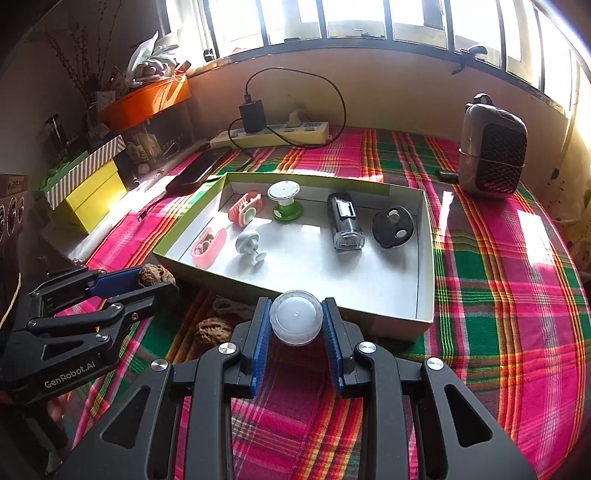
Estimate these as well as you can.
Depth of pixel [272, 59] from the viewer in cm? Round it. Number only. 39
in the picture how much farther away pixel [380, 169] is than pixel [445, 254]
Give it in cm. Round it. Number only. 12
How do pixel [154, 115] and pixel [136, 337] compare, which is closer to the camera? pixel [136, 337]
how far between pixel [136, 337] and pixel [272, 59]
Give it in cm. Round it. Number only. 57
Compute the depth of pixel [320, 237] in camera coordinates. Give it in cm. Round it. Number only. 22
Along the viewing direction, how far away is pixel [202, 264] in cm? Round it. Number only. 21
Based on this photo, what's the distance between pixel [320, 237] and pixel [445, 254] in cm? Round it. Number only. 13
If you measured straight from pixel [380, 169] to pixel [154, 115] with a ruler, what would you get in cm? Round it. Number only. 49
